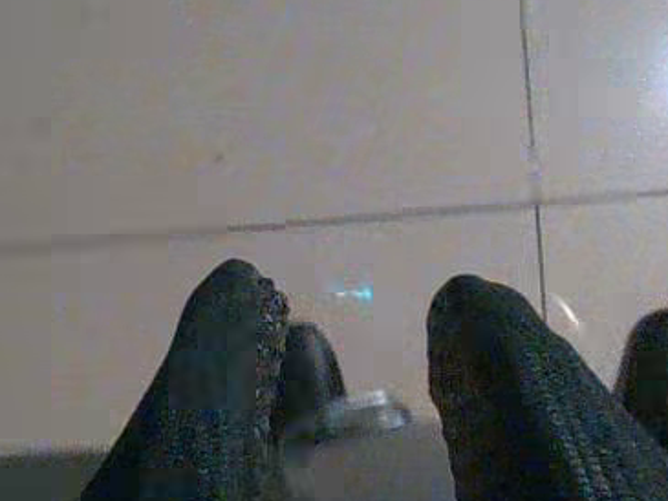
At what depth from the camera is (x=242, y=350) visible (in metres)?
0.080

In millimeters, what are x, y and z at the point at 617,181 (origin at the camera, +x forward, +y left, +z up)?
(631, -238, 57)

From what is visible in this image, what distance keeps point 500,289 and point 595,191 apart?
0.574 meters

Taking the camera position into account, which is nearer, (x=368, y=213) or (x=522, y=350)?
(x=522, y=350)

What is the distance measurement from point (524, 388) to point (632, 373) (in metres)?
0.601

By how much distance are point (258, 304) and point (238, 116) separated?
1.714ft

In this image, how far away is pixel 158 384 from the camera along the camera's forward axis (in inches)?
2.92

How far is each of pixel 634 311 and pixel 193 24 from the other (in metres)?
0.440

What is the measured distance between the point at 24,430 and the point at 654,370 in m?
0.515

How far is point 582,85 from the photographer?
2.050 ft

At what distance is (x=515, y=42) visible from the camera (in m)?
0.617

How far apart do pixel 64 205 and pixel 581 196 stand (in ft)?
1.399

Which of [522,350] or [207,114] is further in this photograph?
[207,114]

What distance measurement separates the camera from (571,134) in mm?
626

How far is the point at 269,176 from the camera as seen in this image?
0.602 m

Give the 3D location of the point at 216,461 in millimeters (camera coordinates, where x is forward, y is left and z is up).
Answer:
(65, 11, -19)

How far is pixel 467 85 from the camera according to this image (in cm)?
61.6

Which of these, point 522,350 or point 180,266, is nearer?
point 522,350

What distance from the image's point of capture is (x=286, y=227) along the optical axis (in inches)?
23.82

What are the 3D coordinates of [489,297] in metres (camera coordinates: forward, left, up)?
(0.091, -0.019, -0.006)

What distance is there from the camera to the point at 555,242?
0.629 meters
